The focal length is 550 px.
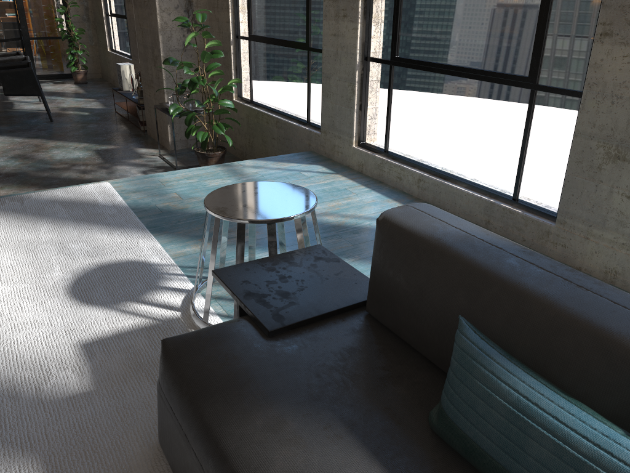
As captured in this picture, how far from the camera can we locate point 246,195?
7.23 feet

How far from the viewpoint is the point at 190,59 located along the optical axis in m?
6.07

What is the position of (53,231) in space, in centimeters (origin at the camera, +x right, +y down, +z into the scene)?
(-145, -3, 302)

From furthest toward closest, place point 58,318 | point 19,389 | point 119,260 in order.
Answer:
point 119,260 > point 58,318 > point 19,389

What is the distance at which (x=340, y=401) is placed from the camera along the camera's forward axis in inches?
48.4

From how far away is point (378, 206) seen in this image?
3.47 metres

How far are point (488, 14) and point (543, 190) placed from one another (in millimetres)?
992

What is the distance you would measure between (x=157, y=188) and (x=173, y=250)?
3.40 feet

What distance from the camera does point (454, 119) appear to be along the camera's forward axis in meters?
3.30

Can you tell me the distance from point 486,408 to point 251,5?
504 cm

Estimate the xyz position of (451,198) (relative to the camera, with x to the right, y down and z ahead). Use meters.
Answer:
(0.84, -0.23, 3.36)

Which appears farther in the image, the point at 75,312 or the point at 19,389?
the point at 75,312

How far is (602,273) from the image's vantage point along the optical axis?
2596 mm

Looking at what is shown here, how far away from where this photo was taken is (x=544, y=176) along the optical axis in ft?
9.33

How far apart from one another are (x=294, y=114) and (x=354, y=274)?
3.43 metres

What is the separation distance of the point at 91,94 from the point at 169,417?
372 inches

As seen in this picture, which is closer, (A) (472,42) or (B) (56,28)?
(A) (472,42)

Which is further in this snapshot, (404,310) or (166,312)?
(166,312)

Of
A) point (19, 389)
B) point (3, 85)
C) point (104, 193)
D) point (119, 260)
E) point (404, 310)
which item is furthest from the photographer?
point (3, 85)

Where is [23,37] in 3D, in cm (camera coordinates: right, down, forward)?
(-571, -389, 1070)

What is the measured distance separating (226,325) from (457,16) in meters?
2.45

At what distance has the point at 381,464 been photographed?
107 cm

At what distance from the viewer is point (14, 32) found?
10.5m
